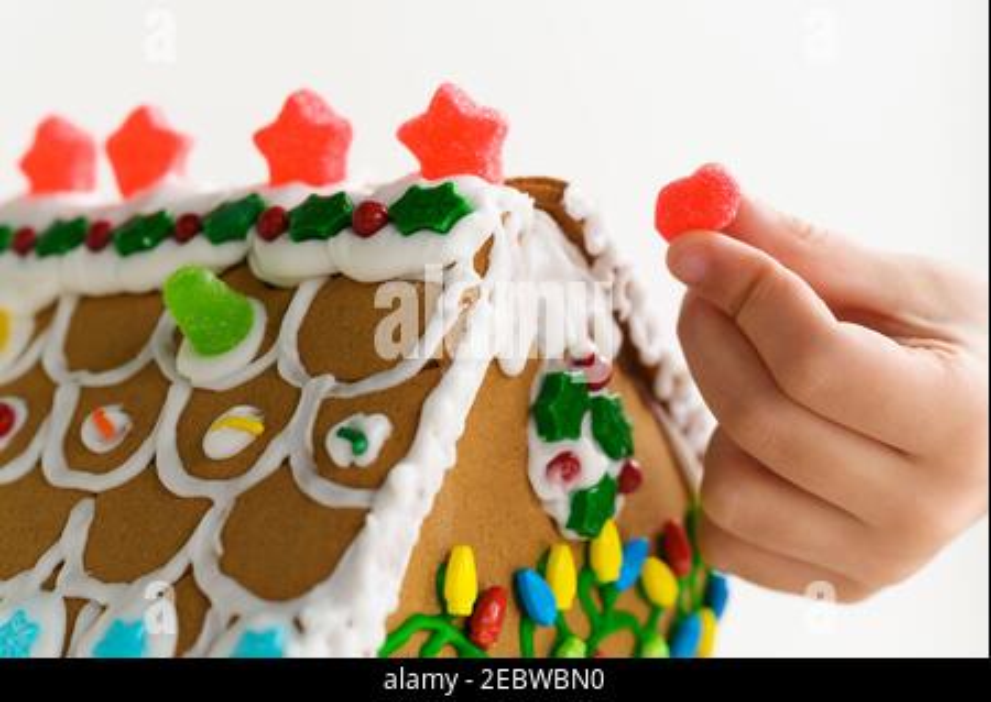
> What's the green gumdrop candy at pixel (208, 311)'s width (centimetres)? Reply in plain English.
Probably around 1.6 cm.
> What's the red gumdrop star candy at pixel (456, 137)'s width (centimetres)? Reply in plain English.
2.4 cm wide.
> I need the length of the green gumdrop candy at pixel (208, 311). Use centimetres. Reply in plain English.
2.2 cm end to end.
> Compute the norm of the vector from the green gumdrop candy at pixel (208, 311) to the red gumdrop star candy at pixel (456, 137). Use centimetres. Reply in plain English.
I get 7.1 cm.
